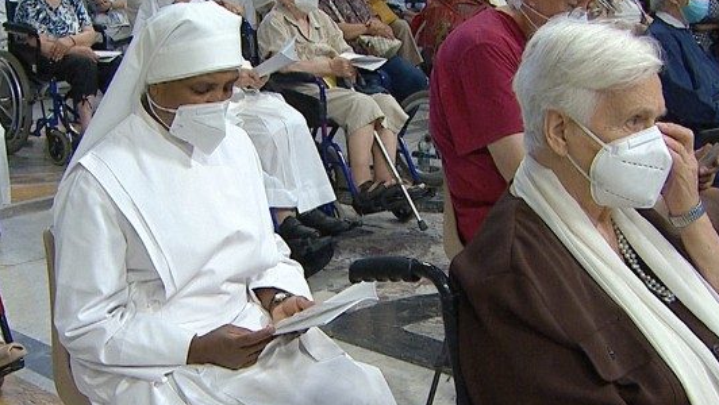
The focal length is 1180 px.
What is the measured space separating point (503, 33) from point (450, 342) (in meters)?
1.63

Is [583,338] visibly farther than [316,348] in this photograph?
No

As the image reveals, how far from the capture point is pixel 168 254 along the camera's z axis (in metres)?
2.51

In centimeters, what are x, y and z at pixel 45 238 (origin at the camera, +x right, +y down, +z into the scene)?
(-68, 8, 259)

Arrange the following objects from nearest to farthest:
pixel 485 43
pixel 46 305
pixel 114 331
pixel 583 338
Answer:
pixel 583 338
pixel 114 331
pixel 485 43
pixel 46 305

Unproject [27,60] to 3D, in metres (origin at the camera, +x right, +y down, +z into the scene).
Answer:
(-2.12, -0.91, 7.63)

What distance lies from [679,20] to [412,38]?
8.64ft

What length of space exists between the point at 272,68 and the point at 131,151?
301 centimetres

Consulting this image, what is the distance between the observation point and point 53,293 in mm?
2537

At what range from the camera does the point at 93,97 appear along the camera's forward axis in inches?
327

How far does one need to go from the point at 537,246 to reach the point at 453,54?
1488 mm

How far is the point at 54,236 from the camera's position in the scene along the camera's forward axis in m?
2.55

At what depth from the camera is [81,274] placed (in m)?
2.42

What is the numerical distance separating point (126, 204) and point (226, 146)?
0.35m

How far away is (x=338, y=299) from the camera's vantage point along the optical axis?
2218 millimetres

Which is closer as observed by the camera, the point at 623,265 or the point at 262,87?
the point at 623,265

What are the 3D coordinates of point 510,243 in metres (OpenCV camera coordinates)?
(0.25, 0.07, 1.96)

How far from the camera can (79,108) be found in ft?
25.0

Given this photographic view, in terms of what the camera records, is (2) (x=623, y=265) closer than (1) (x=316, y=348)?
Yes

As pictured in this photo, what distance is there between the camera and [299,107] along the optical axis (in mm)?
6090

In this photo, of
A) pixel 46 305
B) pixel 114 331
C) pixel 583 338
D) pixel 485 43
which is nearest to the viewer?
pixel 583 338

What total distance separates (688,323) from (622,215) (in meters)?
0.23

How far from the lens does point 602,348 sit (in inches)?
74.0
